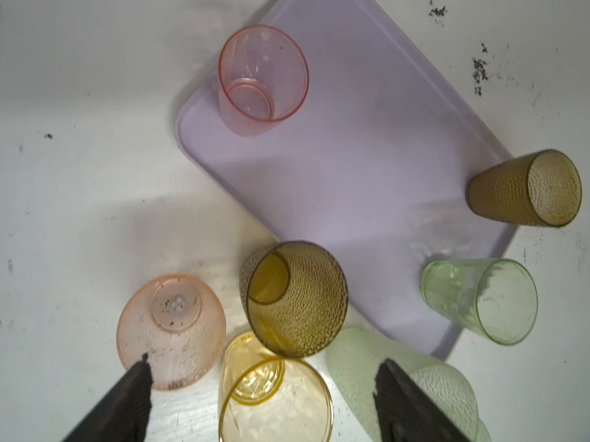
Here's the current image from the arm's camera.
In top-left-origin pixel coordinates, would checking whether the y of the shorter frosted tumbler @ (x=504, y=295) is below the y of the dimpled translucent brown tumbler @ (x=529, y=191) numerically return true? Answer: no
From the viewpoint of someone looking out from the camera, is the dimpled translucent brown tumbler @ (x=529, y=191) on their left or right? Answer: right
